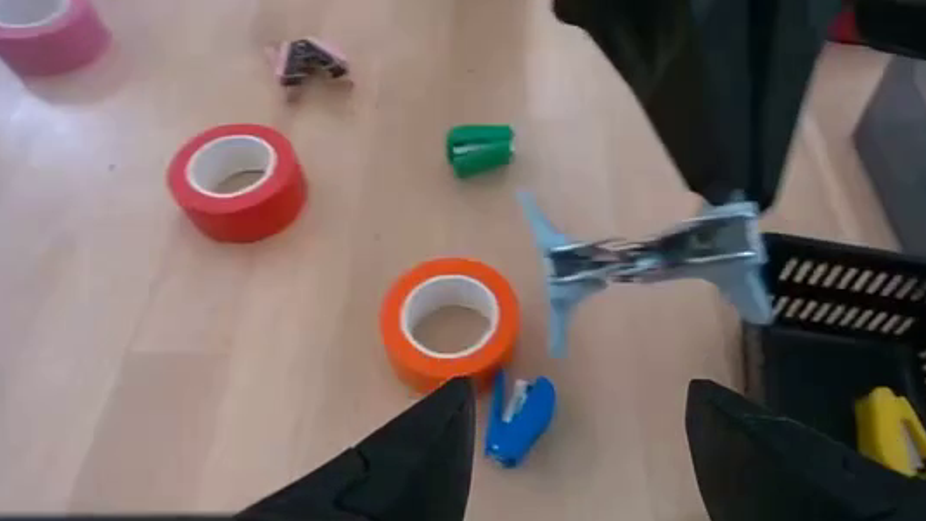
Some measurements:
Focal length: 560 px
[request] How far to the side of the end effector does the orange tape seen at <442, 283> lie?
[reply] 5.3 centimetres left to line up with the orange tape seen at <442, 283>.
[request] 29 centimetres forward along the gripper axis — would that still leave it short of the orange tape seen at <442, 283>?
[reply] no
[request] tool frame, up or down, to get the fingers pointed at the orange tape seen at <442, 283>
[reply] To aim directly at the orange tape seen at <442, 283>, the end effector must shift, in its own frame, down.
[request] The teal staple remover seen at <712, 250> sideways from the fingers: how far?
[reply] Estimate: 2.6 centimetres right.
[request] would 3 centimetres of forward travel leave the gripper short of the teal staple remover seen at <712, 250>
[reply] no
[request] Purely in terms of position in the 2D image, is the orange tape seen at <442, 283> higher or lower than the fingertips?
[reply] In the 2D image, the orange tape seen at <442, 283> appears higher than the fingertips.
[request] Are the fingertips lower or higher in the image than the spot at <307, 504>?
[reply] The fingertips are higher in the image.
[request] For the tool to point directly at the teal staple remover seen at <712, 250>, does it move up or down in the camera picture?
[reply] That's a move up.
